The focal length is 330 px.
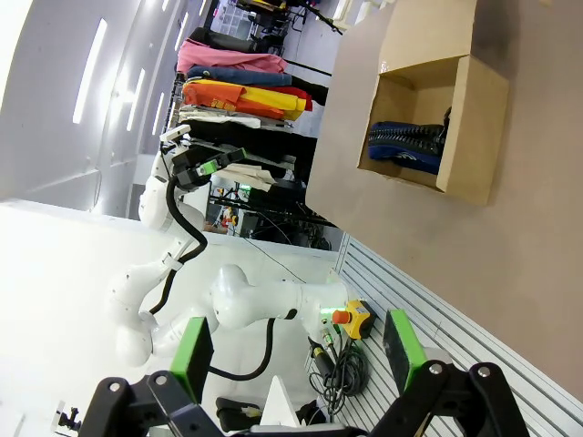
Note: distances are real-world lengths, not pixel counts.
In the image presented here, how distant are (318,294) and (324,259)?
1162mm

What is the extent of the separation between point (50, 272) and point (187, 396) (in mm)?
2139

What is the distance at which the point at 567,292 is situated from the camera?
25.3 cm

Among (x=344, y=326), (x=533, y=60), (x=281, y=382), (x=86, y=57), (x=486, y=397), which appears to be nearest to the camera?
(x=486, y=397)

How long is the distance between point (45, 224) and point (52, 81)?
49.62 inches

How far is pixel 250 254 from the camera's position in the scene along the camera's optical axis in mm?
1920

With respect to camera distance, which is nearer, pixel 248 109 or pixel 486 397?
pixel 486 397

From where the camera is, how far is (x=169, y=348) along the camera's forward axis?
91.6 cm

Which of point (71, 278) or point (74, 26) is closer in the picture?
point (71, 278)

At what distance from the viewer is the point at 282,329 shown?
2053 mm

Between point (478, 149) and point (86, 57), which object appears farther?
point (86, 57)

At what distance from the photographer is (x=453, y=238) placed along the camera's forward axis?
443 millimetres

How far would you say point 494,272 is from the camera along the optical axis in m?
0.359

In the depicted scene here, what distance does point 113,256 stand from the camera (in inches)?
69.26

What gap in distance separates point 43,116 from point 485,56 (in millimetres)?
2810

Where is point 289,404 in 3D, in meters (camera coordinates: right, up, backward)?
(-0.010, -0.626, -1.037)

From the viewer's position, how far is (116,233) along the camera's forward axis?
5.735 feet

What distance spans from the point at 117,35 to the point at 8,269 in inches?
114.43

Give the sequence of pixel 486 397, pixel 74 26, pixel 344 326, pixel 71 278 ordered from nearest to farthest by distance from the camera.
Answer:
pixel 486 397, pixel 344 326, pixel 71 278, pixel 74 26

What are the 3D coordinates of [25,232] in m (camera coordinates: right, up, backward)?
(-1.629, -0.045, -1.546)

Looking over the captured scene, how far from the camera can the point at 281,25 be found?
5740mm

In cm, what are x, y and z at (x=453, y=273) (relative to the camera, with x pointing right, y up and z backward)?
(23.0, -6.9, -43.1)

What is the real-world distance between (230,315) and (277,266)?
112.8 cm
